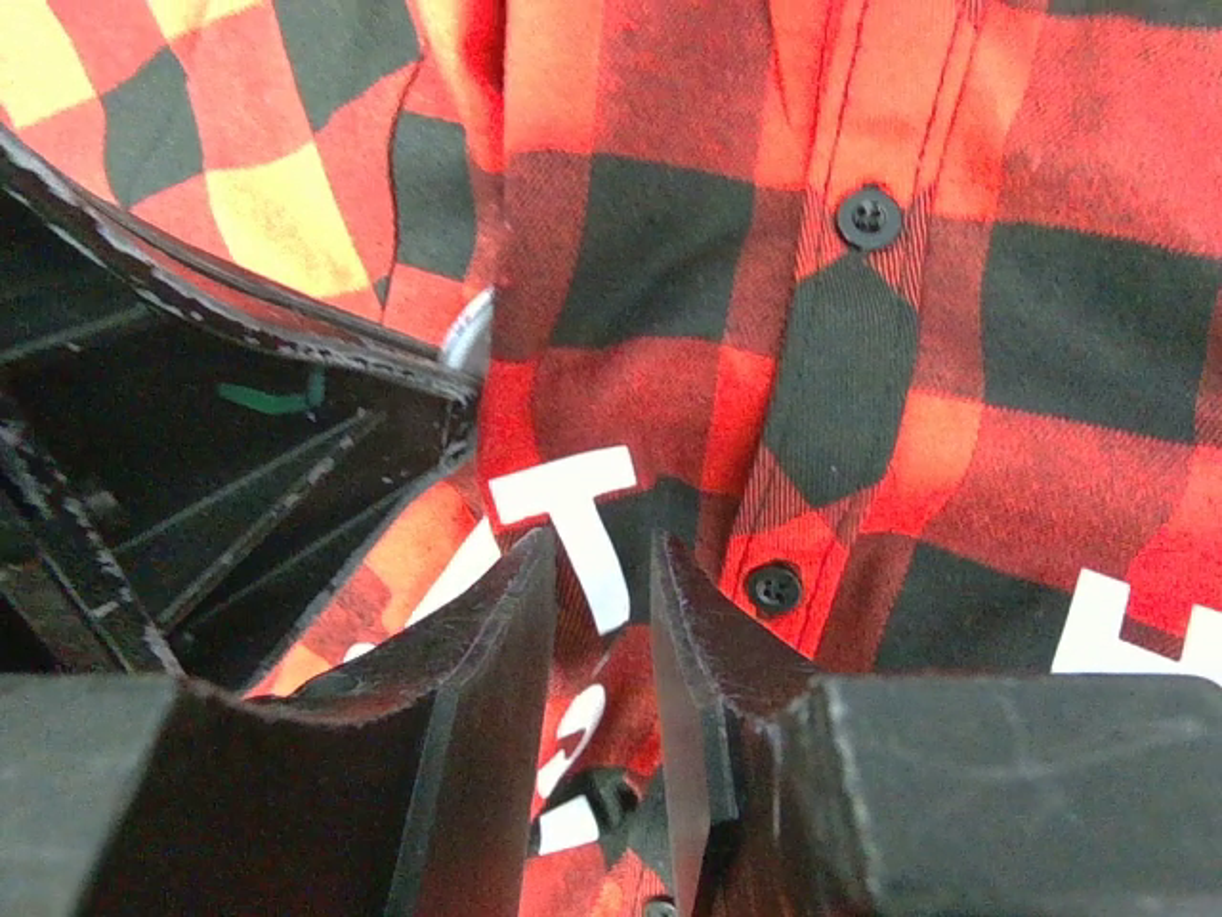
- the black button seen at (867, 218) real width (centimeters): 1.2
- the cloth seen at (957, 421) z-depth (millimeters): 138
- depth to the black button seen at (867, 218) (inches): 5.7
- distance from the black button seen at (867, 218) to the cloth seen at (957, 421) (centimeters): 4.3
